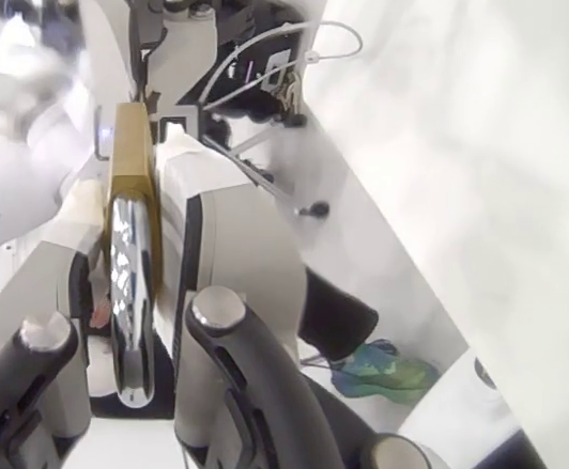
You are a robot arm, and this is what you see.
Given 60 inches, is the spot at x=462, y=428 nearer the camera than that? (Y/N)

Y.

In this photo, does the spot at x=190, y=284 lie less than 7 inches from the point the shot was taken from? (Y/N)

Y.

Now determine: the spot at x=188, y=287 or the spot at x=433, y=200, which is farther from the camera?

The spot at x=433, y=200.

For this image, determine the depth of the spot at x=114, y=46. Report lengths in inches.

Around 6.6 inches.

